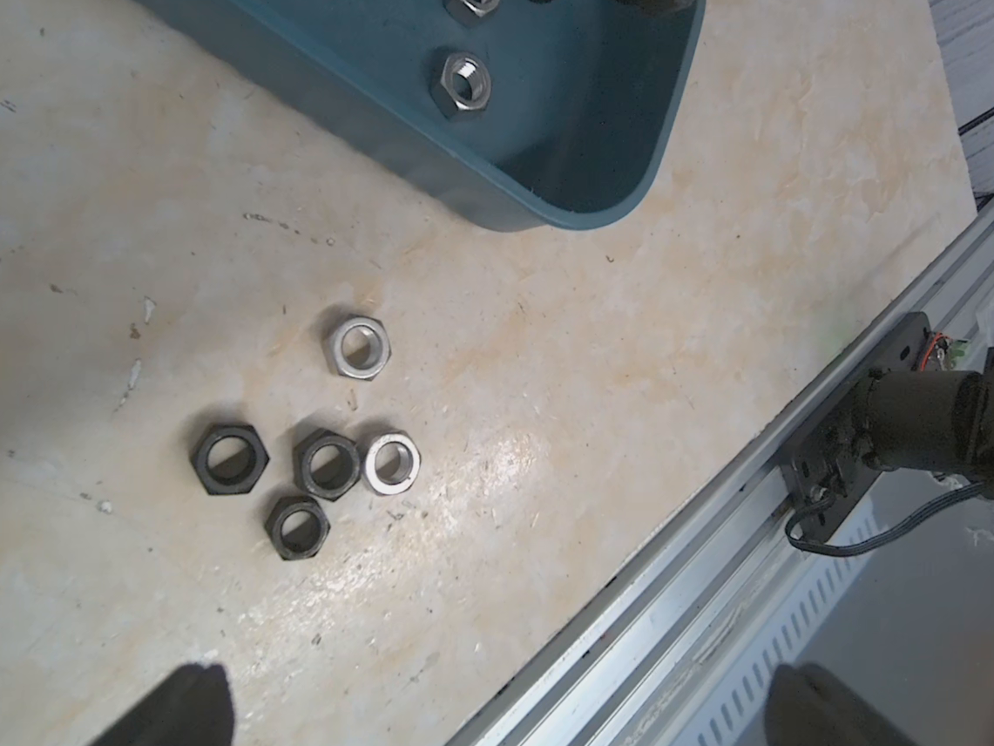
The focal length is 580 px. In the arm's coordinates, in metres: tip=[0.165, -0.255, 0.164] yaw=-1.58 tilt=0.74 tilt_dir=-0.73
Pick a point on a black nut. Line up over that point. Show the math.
Black nut: at (226, 479)
Spot straight below the gripper: (285, 517)
Error right in the picture ≈ -0.020 m
Error up in the picture ≈ 0.014 m
Picture right, in the arm's axes = (cos(yaw), sin(yaw)) = (cos(-1.58), sin(-1.58)) = (-0.009, -1.000)
Picture up, in the arm's axes = (-sin(yaw), cos(yaw)) = (1.000, -0.009)
Move = error right · picture right + error up · picture up = -0.020 · (-0.009, -1.000) + 0.014 · (1.000, -0.009) = (0.014, 0.020) m
Goal = tip + move = (0.165, -0.255) + (0.014, 0.020) = (0.179, -0.235) m
Distance to move = √(0.014² + 0.020²) = 0.024 m
Lined up already (within 0.02 m)? 0.024 ≥ 0.02, so no
